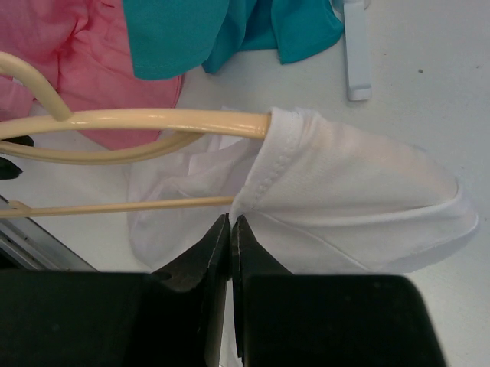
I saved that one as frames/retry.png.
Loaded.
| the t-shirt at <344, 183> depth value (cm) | 14.5 |
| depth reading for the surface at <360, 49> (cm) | 42.4 |
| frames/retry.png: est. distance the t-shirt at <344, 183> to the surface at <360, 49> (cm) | 36.0 |
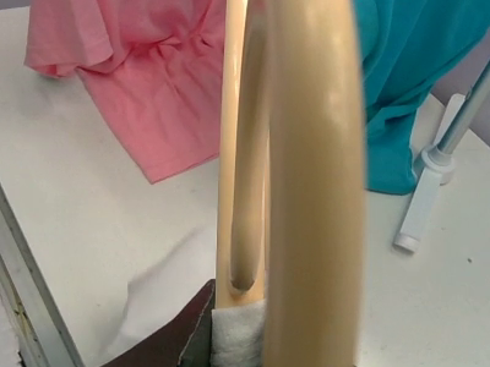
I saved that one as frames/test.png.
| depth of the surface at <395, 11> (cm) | 54.0 |
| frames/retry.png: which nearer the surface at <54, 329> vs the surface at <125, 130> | surface at <54, 329> |
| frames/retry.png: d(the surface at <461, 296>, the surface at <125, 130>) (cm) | 51.0 |
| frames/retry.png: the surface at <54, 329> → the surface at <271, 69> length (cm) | 47.6 |
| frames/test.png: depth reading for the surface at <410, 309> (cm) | 55.5 |
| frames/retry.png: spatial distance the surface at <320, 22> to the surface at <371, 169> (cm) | 37.6 |
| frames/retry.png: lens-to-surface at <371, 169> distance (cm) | 14.2 |
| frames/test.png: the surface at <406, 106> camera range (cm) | 71.8 |
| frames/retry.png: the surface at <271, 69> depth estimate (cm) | 46.0 |
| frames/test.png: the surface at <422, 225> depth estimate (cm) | 62.0 |
